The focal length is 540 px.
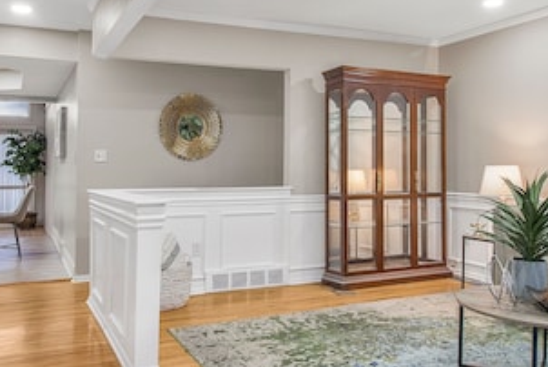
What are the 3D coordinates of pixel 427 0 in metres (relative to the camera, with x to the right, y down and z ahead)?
(1.24, -1.49, 4.41)

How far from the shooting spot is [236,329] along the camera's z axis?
3.64 metres

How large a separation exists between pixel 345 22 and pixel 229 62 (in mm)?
1173

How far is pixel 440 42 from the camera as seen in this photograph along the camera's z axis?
5.79 m

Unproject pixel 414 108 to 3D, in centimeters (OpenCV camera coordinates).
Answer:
(134, -72, 518)

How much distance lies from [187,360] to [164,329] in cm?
64

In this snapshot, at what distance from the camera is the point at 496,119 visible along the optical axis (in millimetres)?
5137

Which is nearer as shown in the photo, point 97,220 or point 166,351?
point 166,351

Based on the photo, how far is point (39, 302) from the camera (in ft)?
14.0

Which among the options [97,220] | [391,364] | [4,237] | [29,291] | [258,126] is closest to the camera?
[391,364]

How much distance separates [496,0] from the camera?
439 cm

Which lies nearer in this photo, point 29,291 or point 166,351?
point 166,351

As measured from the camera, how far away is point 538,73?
473 cm

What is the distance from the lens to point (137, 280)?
2754 millimetres

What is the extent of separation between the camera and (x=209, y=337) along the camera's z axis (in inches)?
137

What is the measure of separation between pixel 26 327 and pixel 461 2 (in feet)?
13.5

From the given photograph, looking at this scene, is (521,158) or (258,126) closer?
(521,158)

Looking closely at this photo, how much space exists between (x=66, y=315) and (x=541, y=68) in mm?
4357

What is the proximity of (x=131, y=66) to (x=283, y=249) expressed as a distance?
2297 mm

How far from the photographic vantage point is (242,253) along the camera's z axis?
16.3 feet

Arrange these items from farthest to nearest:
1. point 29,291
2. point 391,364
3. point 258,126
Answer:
point 258,126 → point 29,291 → point 391,364

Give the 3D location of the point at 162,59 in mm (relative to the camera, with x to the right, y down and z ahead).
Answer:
(-990, -1103, 4746)

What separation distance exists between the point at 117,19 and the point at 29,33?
2142 mm
